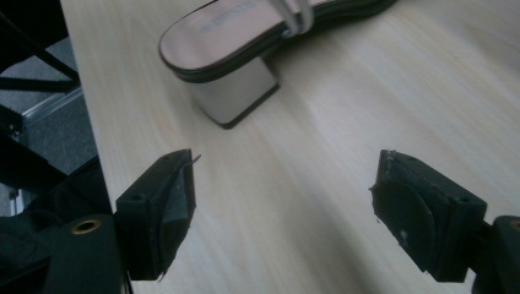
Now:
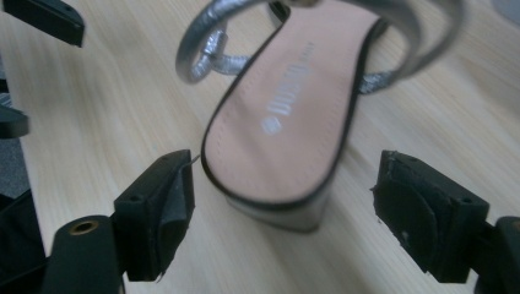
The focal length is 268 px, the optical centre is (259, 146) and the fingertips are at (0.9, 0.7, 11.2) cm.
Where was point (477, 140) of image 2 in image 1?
[478, 94]
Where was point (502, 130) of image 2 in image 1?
[502, 84]
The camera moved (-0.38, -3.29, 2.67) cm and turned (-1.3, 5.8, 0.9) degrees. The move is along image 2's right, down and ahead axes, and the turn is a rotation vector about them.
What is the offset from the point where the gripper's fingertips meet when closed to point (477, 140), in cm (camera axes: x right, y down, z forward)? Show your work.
Match in image 1: (478, 94)
Lens distortion: small
Without the rotation = (478, 94) rotated by (1.3, -5.8, -0.9) degrees = (436, 89)
Shift in y = 89 - 140 = -51 px
Pixels from centre = 89 - 146 = -57 px
Depth = (focal length × move down - pixels from centre × move ahead) / shift = (268 × (-3.29) - (-57) × 2.67) / (-51) = (-881.72 - (-152.19)) / (-51) = -729.53 / (-51) = 14.3 cm
Right of the camera ≈ 11.8 cm
Down from the camera ≈ -0.4 cm
From the fingertips = (right, down, depth) - fingertips = (11.8, -0.4, 14.3) - (0.9, 0.7, 11.2) = (10.9, -1.1, 3.1) cm
Between the fingers? no
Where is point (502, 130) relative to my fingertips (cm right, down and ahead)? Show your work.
Match in image 1: (502, 84)
Lens distortion: small
Without the rotation = (502, 84) rotated by (1.3, -5.8, -0.9) degrees = (457, 79)
Shift in y = 79 - 130 = -51 px
Pixels from centre = 79 - 146 = -67 px
Depth = (focal length × move down - pixels from centre × move ahead) / shift = (268 × (-3.29) - (-67) × 2.67) / (-51) = (-881.72 - (-178.89)) / (-51) = -702.83 / (-51) = 13.8 cm
Right of the camera ≈ 12.7 cm
Down from the camera ≈ -0.9 cm
From the fingertips = (right, down, depth) - fingertips = (12.7, -0.9, 13.8) - (0.9, 0.7, 11.2) = (11.8, -1.6, 2.6) cm
Between the fingers? no
